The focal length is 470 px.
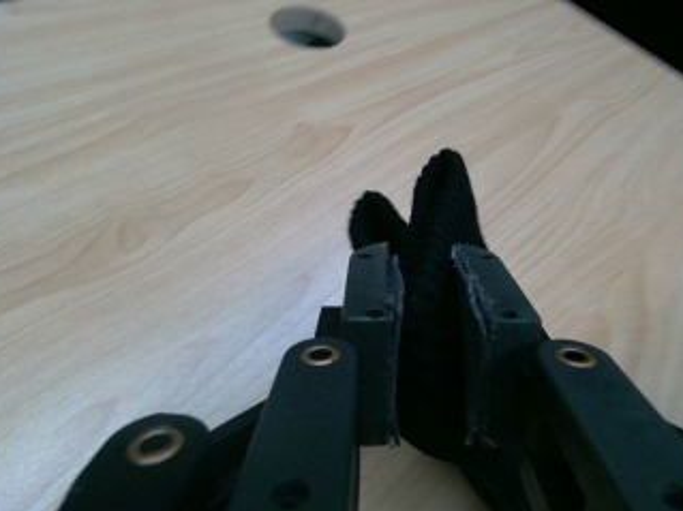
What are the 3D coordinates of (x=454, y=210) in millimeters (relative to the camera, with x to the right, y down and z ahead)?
(28, -11, 113)

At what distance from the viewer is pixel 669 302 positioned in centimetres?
22.3

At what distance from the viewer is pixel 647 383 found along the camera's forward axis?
0.20 m

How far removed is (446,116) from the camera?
280mm

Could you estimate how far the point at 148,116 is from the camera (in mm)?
238

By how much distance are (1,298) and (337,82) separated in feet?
0.66

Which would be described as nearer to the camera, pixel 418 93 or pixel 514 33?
pixel 418 93

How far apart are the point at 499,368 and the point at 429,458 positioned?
104 millimetres

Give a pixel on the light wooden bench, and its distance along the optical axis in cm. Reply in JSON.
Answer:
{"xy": [112, 182], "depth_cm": 21.1}

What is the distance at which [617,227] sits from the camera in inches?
9.79

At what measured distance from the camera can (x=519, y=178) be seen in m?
0.26

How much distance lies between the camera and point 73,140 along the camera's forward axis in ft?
0.73

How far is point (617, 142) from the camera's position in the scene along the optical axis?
0.972 ft

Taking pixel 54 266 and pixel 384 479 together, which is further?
pixel 54 266

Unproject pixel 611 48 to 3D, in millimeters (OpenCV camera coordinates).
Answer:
(226, -174, 372)

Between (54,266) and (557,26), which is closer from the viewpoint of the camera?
(54,266)

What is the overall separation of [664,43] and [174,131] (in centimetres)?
45.0

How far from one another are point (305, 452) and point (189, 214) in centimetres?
17.2
